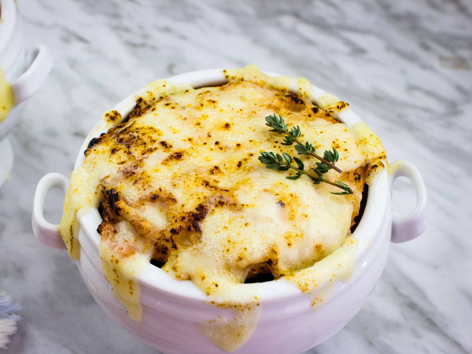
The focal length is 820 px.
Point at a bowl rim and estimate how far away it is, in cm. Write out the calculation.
Pixel: (266, 288)
Edge pixels: (74, 166), (385, 214)
Apparent size = sqrt((385 - 74)**2 + (214 - 166)**2) = 315 px
True size ~ 11.1 cm
Distance = focal length * true size / apparent size = 820 * 11.1 / 315 = 28.9 cm
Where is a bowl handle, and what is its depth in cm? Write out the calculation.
Pixel: (418, 213)
Edge pixels: (408, 162), (409, 240)
Apparent size = sqrt((409 - 408)**2 + (240 - 162)**2) = 78 px
True size ~ 3.0 cm
Distance = focal length * true size / apparent size = 820 * 3.0 / 78 = 31.5 cm
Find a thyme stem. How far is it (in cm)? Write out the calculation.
Pixel: (295, 139)
Edge pixels: (266, 116), (340, 173)
Apparent size = sqrt((340 - 266)**2 + (173 - 116)**2) = 93 px
True size ~ 3.4 cm
Distance = focal length * true size / apparent size = 820 * 3.4 / 93 = 30.0 cm
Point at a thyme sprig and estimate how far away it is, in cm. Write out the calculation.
Pixel: (300, 169)
Edge pixels: (259, 153), (352, 190)
Apparent size = sqrt((352 - 259)**2 + (190 - 153)**2) = 100 px
True size ~ 3.5 cm
Distance = focal length * true size / apparent size = 820 * 3.5 / 100 = 28.7 cm
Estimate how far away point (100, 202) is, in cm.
30.3
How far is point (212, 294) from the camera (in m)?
0.271
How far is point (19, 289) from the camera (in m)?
0.390
